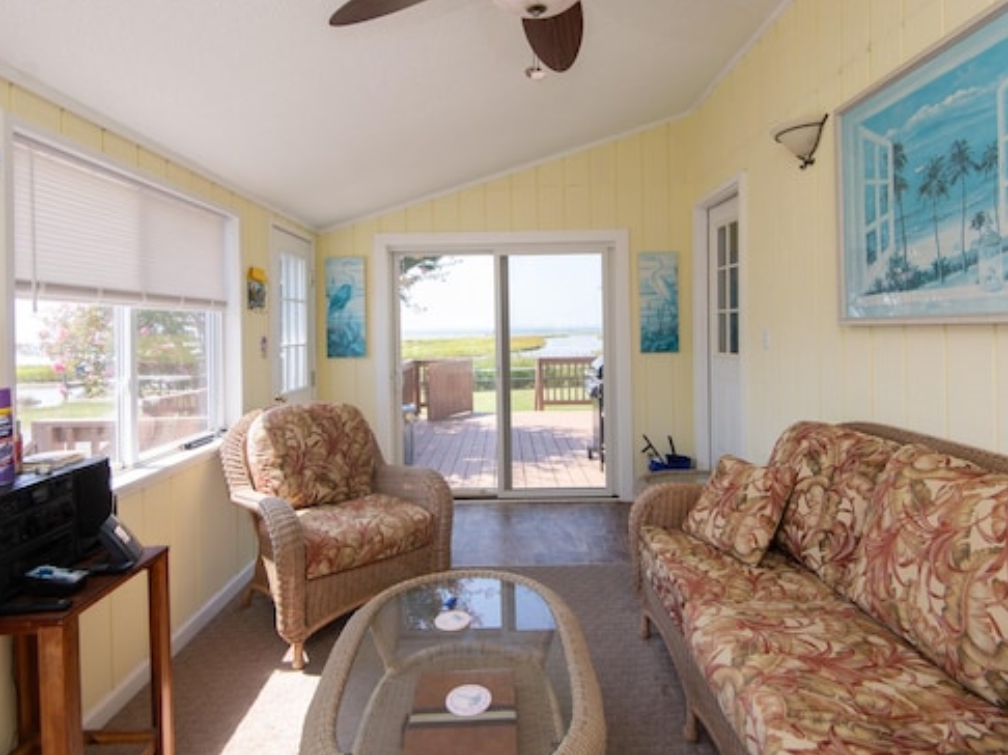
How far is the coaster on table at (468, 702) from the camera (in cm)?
140.5
